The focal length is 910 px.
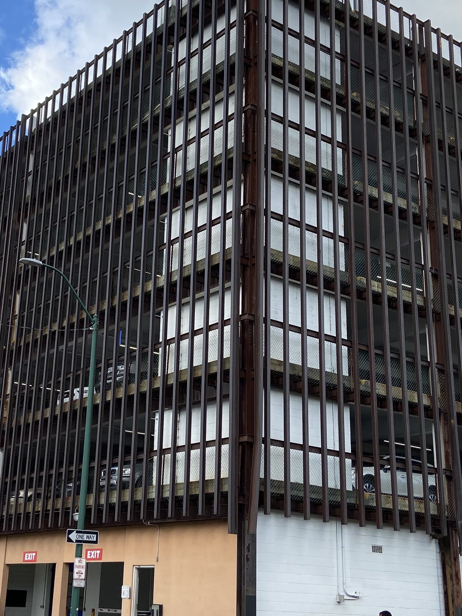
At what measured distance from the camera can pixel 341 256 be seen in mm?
29905

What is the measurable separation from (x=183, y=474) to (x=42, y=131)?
2037 centimetres

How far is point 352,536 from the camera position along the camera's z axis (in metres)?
27.5

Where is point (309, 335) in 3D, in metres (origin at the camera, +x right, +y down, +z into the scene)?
(2.33, 0.83, 27.74)

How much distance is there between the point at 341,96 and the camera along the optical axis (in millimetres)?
31933

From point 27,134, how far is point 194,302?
18.3 metres

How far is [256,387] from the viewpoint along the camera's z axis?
25.7 metres

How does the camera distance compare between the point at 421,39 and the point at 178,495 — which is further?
the point at 421,39

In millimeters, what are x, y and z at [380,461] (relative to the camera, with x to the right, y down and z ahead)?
(4516, 4666, 28467)

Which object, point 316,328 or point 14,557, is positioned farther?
point 14,557

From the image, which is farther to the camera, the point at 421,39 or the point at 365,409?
the point at 421,39

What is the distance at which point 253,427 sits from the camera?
83.5ft

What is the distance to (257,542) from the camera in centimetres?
2489

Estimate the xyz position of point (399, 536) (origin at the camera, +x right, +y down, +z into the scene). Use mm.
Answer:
(5132, 7002, 28819)

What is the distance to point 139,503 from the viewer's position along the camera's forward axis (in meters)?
28.6

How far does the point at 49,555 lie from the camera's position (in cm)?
3370

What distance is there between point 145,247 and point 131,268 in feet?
3.21

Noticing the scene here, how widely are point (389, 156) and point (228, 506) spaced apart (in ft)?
48.4

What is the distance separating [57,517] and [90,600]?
8.18 metres

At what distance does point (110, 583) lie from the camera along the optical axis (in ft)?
133

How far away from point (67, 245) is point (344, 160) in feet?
40.0
